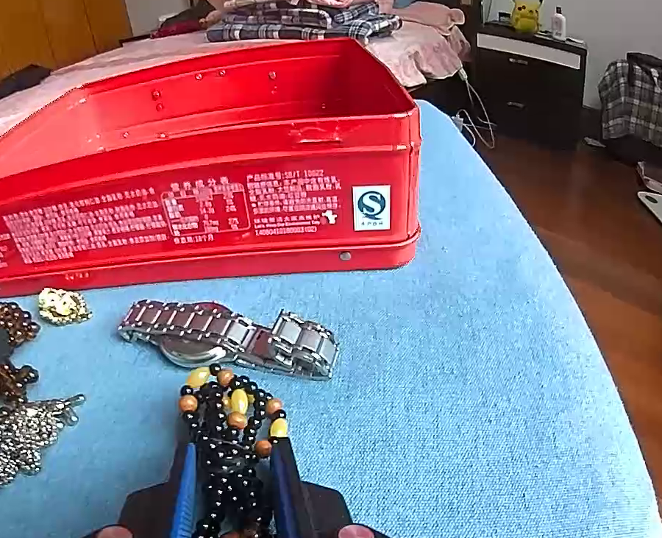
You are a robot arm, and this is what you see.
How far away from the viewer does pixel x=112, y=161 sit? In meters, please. 0.159
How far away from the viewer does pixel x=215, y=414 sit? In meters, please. 0.120
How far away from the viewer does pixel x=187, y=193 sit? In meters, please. 0.171
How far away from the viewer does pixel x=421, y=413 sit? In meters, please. 0.136
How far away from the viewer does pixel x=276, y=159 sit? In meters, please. 0.165
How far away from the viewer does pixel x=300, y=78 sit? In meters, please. 0.356
